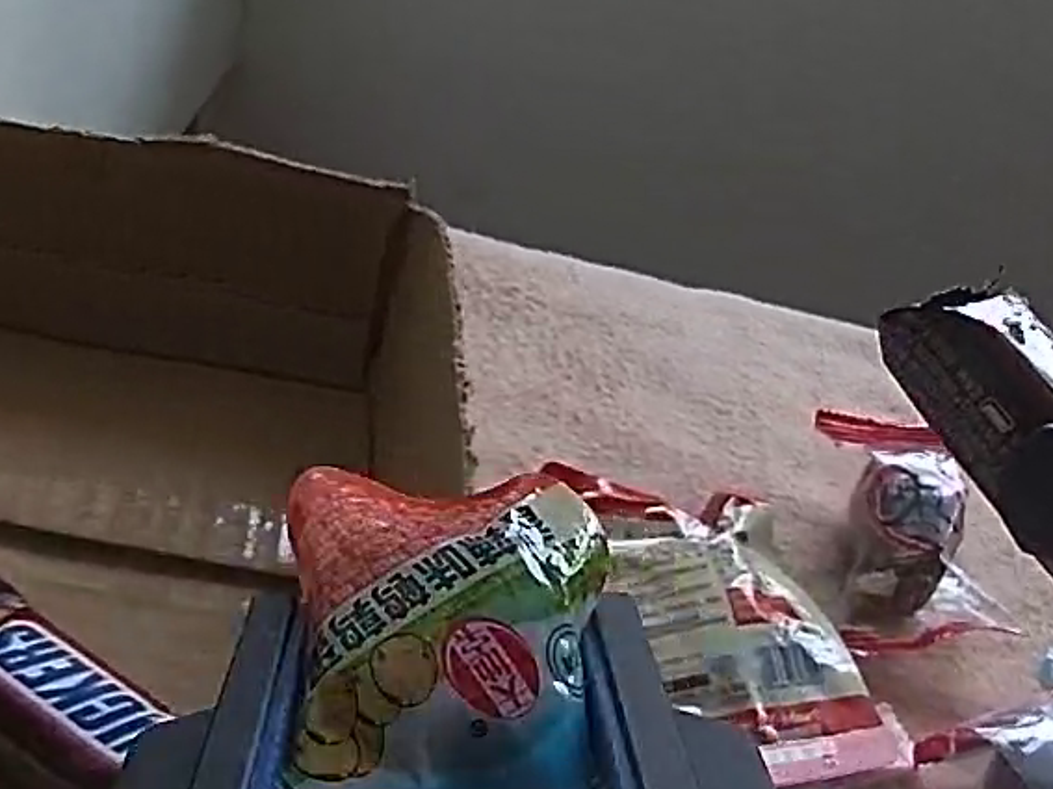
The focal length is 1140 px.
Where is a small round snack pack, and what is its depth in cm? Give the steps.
Location: (448, 693)
Edge pixels: (310, 654), (581, 661)
Apparent span = √((581 − 310)² + (661 − 654)²) = 271 px
Physical span ≈ 2.6 cm
Depth = focal length × physical span / apparent span = 1140 × 2.6 / 271 = 10.9 cm
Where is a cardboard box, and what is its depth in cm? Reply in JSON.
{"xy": [56, 359], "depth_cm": 30.5}
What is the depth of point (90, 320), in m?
0.311
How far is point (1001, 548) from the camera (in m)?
0.330
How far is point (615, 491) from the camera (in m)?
0.309
